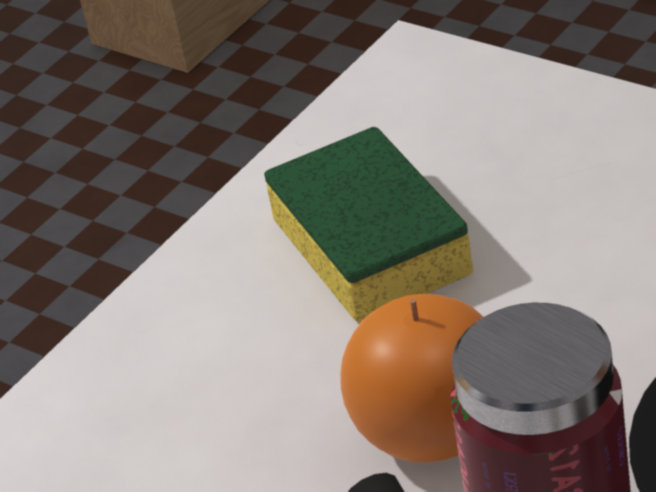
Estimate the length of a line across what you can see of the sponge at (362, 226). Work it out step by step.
Actual size ~ 6.7 cm
Endpoints: (312, 267), (424, 177)
Apparent size = sqrt((424 - 312)**2 + (267 - 177)**2) = 144 px
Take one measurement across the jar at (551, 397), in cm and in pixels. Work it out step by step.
Actual size ~ 6.1 cm
Endpoints: (451, 397), (622, 397)
Apparent size = 622 - 451 = 171 px
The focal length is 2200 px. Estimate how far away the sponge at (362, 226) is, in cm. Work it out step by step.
Distance = focal length * actual size / apparent size = 2200 * 6.7 / 144 = 102.4 cm
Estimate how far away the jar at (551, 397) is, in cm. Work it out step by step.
Distance = focal length * actual size / apparent size = 2200 * 6.1 / 171 = 78.5 cm
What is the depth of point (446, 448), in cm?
90.0
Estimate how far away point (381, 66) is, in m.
1.159
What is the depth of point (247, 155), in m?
2.631
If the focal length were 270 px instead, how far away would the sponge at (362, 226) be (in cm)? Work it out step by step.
Distance = focal length * actual size / apparent size = 270 * 6.7 / 144 = 12.6 cm
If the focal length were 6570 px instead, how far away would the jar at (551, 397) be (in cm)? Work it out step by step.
Distance = focal length * actual size / apparent size = 6570 * 6.1 / 171 = 234.4 cm
